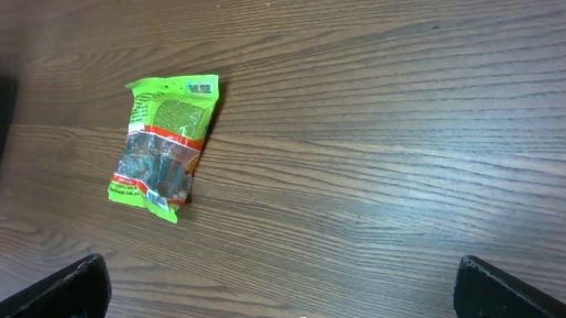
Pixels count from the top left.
Q1. The surface at column 366, row 194 — depth (mm)? Format: JSON
A1. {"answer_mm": 336}

Q2. Let me know the depth of the surface at column 333, row 190. Report lengths in mm. Format: JSON
A2. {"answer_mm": 350}

Q3. Relative to the camera, is the surface at column 95, row 200 farther off than the surface at column 503, row 33? Format: JSON
A3. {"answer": true}

Q4. Distance of the surface at column 304, row 150 from the lens (mm)? Format: JSON
A4. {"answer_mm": 370}

Q5. Tell me the distance from the viewpoint to the surface at column 63, row 111. Report lengths in mm. Format: JSON
A5. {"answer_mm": 573}

Q6. How far does the camera sit from the surface at column 143, row 113 (mm)? Format: JSON
A6. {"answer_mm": 431}

